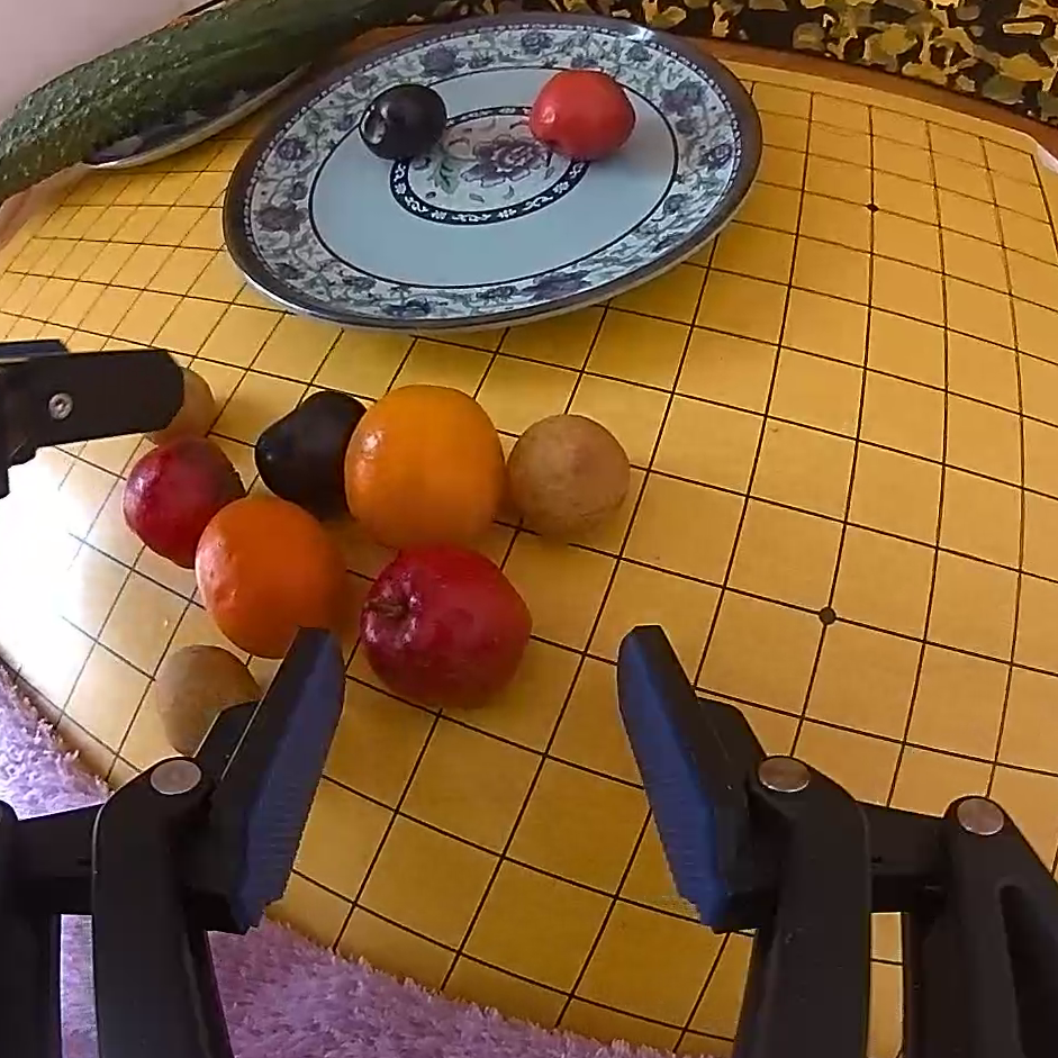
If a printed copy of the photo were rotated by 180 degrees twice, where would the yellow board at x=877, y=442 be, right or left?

right

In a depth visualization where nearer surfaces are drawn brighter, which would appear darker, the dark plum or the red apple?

the dark plum

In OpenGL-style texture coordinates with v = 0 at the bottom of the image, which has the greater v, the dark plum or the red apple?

the dark plum

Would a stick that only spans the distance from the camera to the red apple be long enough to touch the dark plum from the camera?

no

